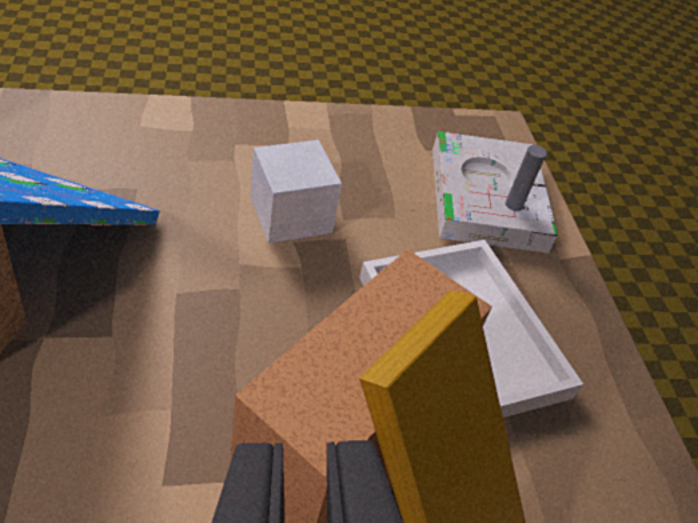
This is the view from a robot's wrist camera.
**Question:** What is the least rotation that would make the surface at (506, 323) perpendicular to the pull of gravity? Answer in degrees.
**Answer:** 0°

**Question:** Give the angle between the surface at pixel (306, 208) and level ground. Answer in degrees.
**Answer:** 90°

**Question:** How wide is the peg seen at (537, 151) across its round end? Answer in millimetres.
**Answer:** 12 millimetres

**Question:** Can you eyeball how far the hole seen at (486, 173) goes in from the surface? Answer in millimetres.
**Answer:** 5 millimetres

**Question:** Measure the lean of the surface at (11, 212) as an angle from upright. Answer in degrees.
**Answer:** 0°

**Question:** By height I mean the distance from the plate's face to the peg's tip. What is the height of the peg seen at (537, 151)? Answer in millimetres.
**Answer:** 45 millimetres

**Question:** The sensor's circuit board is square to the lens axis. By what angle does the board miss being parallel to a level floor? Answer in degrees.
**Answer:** 43°

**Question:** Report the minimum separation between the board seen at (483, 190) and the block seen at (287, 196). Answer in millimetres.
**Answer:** 69 millimetres

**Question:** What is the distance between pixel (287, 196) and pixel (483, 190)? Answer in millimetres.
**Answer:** 138 millimetres

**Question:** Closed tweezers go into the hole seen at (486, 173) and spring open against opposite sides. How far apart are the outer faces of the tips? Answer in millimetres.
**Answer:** 34 millimetres

